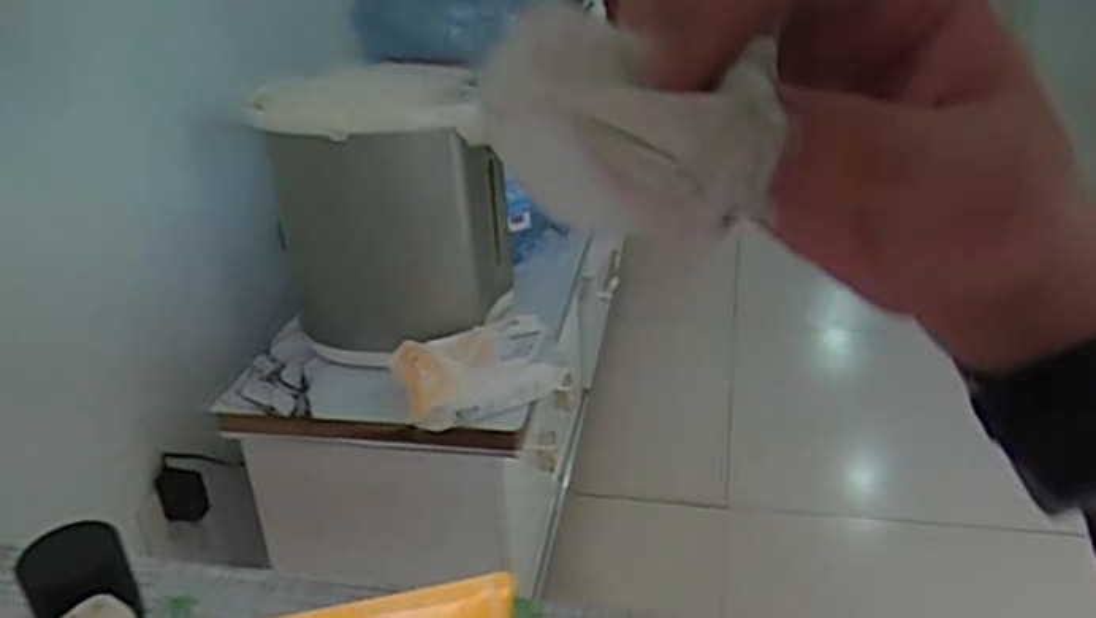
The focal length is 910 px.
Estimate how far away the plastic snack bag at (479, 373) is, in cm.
90.9
